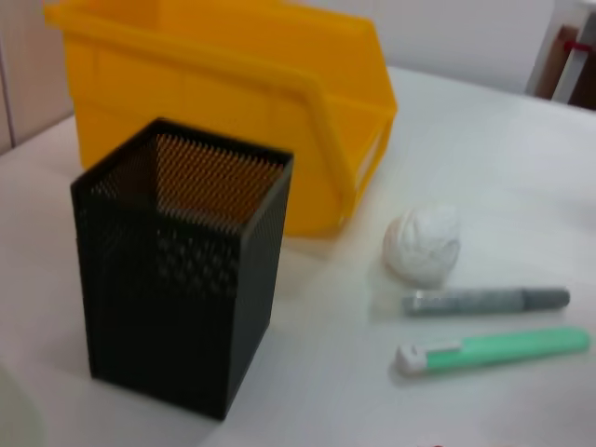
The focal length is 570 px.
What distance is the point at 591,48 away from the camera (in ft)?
6.397

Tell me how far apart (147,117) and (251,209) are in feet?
0.444

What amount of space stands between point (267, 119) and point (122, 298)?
15.1 cm

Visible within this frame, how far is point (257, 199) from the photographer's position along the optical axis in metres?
0.282

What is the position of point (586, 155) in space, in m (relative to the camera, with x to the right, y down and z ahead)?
(0.295, -0.071, 0.574)

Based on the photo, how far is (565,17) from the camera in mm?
2413

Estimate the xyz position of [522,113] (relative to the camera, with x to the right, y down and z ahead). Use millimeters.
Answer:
(261, -128, 646)

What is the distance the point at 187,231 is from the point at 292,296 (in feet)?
0.473

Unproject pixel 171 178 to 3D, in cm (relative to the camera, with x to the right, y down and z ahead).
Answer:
(-6.1, -2.4, 28.9)

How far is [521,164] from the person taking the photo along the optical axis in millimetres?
539

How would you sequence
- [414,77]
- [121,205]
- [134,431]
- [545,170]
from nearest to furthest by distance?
[121,205], [134,431], [545,170], [414,77]

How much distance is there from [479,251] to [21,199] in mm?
323

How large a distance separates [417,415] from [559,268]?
0.614ft

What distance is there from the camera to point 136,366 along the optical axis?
26.4 centimetres

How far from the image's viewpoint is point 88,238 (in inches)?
9.05

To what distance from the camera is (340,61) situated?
1.444 ft

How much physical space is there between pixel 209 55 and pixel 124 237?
0.149m

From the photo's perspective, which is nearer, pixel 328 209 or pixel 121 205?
pixel 121 205

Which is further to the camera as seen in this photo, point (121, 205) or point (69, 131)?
point (69, 131)

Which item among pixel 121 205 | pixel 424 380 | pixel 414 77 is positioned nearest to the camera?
pixel 121 205

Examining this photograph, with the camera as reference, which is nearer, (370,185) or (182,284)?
(182,284)

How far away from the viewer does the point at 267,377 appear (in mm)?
293

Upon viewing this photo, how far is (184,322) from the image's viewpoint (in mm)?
241
